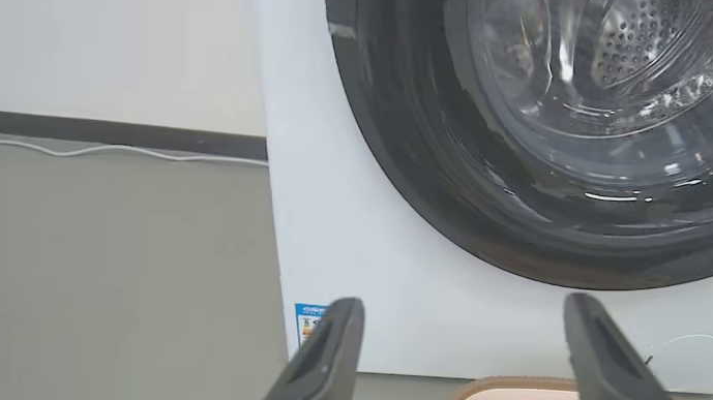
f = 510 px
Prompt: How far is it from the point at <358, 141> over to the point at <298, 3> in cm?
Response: 11.4 cm

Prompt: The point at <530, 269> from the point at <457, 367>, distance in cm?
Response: 21.8 cm

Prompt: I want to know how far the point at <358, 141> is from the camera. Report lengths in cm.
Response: 45.8 cm

